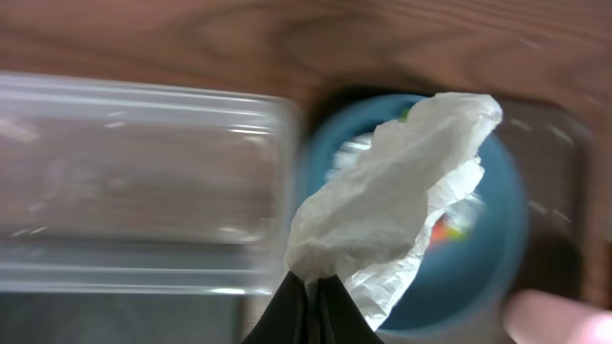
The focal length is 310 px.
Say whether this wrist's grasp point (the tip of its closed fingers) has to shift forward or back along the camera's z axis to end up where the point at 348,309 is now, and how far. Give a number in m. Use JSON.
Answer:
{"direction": "back", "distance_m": 0.029}

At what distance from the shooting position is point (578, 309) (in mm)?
255

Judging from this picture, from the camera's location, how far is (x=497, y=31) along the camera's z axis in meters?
0.329

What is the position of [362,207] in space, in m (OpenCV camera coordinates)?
(0.016, 0.011, 0.093)

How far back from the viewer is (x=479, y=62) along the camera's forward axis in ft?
1.069

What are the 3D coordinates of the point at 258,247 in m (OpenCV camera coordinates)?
(-0.048, 0.072, 0.301)

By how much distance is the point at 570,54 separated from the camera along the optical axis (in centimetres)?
33.5

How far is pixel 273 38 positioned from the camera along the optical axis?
30.9cm

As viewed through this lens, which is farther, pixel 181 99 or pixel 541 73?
pixel 541 73

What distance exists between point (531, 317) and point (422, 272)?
10.1 centimetres

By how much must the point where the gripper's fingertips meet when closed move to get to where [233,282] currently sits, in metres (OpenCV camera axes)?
(-0.071, 0.072, 0.202)

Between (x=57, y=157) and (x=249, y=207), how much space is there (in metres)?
0.183

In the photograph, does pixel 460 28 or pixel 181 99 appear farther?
pixel 460 28

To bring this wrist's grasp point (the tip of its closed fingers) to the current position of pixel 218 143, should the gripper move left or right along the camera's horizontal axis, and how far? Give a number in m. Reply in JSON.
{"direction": "left", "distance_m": 0.086}

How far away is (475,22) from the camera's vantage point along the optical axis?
0.327m

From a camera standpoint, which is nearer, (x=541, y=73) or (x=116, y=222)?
(x=116, y=222)

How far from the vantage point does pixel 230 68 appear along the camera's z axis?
304mm

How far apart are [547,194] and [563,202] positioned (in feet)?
0.065

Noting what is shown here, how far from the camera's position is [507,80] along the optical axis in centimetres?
32.8

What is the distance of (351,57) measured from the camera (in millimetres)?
314

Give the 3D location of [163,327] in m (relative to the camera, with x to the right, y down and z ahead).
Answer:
(-0.137, 0.146, 0.290)

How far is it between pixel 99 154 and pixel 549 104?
1.508 feet

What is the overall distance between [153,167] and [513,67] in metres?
0.384

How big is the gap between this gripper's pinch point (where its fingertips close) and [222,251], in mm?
222

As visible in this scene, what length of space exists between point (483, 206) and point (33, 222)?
42.0 centimetres
